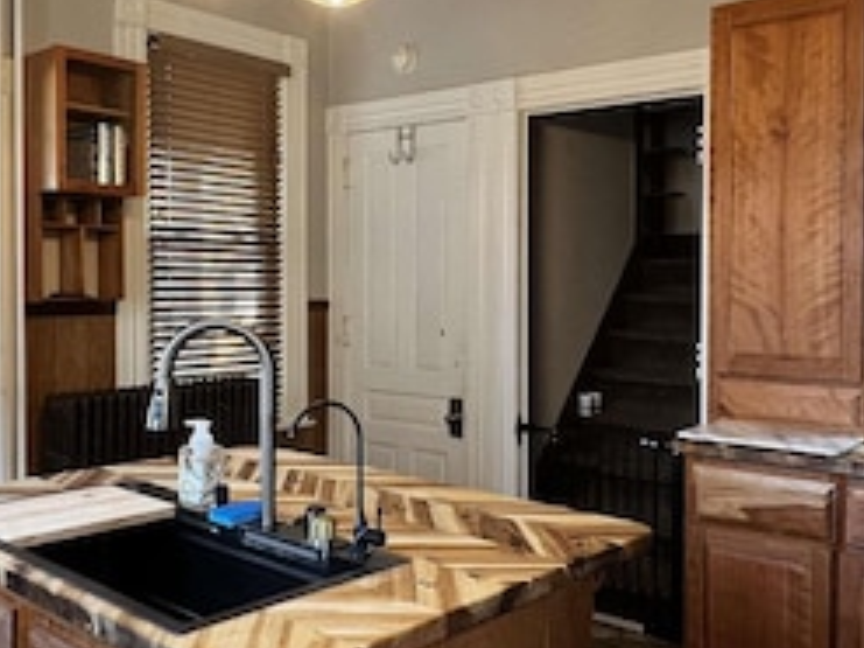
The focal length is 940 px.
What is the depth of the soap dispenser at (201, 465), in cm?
189.4
